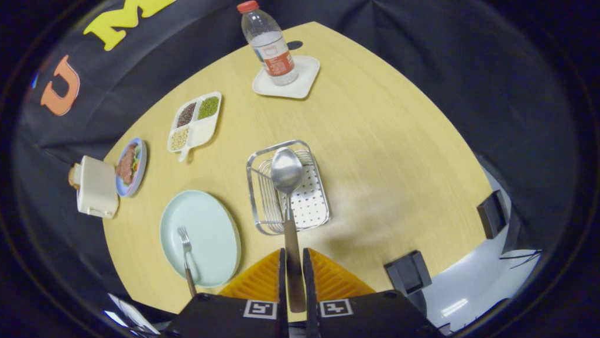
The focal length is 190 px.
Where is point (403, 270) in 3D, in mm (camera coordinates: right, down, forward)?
(136, 153, 182)

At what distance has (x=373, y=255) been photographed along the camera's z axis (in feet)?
0.708

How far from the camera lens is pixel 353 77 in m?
0.323

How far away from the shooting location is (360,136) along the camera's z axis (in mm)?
282

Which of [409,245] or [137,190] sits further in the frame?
[137,190]

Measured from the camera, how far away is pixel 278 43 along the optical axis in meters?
0.248

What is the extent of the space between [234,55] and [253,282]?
668 mm

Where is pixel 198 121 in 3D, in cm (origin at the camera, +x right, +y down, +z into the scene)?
(-22.7, -12.2, 36.7)

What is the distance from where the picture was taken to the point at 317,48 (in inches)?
14.93

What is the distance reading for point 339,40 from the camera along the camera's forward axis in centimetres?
37.6

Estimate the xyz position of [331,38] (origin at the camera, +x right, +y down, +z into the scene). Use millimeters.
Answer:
(86, -403, 385)

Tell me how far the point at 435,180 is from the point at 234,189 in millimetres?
323

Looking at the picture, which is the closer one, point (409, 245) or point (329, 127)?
point (409, 245)

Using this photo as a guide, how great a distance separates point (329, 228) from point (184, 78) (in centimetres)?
80.9

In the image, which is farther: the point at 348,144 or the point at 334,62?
the point at 334,62

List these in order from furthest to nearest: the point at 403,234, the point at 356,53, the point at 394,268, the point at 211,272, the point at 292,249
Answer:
the point at 356,53
the point at 211,272
the point at 403,234
the point at 394,268
the point at 292,249

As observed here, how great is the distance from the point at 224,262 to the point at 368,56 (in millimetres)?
554

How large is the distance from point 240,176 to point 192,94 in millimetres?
370

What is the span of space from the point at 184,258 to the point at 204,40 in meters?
0.790

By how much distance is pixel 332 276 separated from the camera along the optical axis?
95mm

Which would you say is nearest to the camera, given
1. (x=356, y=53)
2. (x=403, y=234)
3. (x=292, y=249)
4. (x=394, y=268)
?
(x=292, y=249)

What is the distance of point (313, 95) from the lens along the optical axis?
0.331 metres

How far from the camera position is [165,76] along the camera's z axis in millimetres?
519
